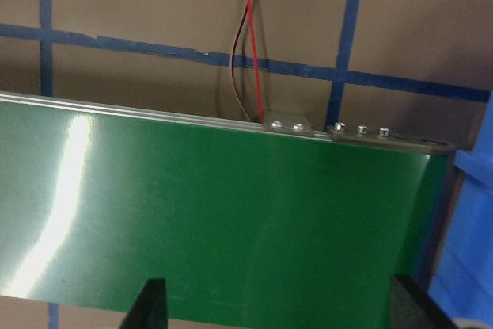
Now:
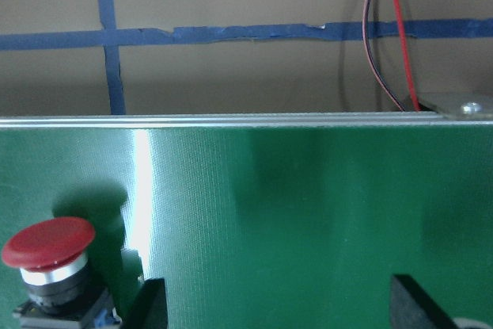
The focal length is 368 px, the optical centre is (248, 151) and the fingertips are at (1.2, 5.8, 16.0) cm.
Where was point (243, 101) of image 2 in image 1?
[146, 99]
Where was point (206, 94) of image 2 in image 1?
[118, 90]
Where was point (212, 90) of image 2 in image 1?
[123, 87]
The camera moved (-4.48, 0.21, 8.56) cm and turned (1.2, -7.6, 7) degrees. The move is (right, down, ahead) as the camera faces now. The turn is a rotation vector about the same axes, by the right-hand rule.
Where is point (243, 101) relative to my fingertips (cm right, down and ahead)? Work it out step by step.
In image 1: (146, 99)
Lens distortion: small
Corrected for the turn = (146, 99) rotated by (-1.2, 7.6, -7) degrees = (192, 118)
Shift in x = 192 - 243 = -51 px
Pixels from centre = 192 - 248 = -56 px
Depth = (focal length × move right - pixels from centre × move ahead) / shift = (368 × (-4.48) - (-56) × 8.56) / (-51) = (-1648.64 - (-479.36)) / (-51) = -1169.28 / (-51) = 22.9 cm
Right of the camera = (x - centre x) × depth / focal length = (243 - 248) × 22.9 / 368 = -0.3 cm
Down from the camera = (y - centre y) × depth / focal length = (101 - 151) × 22.9 / 368 = -3.1 cm
From the fingertips = (right, down, depth) - fingertips = (-0.3, -3.1, 22.9) - (1.2, 5.8, 16.0) = (-1.5, -8.9, 6.9) cm
Would the fingertips close on that exact spot? no
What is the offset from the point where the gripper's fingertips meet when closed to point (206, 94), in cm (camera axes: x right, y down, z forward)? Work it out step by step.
In image 1: (118, 90)
Lens distortion: small
Corrected for the turn = (118, 90) rotated by (-1.2, 7.6, -7) degrees = (165, 113)
Shift in x = 165 - 206 = -41 px
Pixels from centre = 165 - 248 = -83 px
Depth = (focal length × move right - pixels from centre × move ahead) / shift = (368 × (-4.48) - (-83) × 8.56) / (-41) = (-1648.64 - (-710.48)) / (-41) = -938.16 / (-41) = 22.9 cm
Right of the camera = (x - centre x) × depth / focal length = (206 - 248) × 22.9 / 368 = -2.6 cm
Down from the camera = (y - centre y) × depth / focal length = (94 - 151) × 22.9 / 368 = -3.5 cm
From the fingertips = (right, down, depth) - fingertips = (-2.6, -3.5, 22.9) - (1.2, 5.8, 16.0) = (-3.8, -9.3, 6.9) cm
Would the fingertips close on that exact spot? no
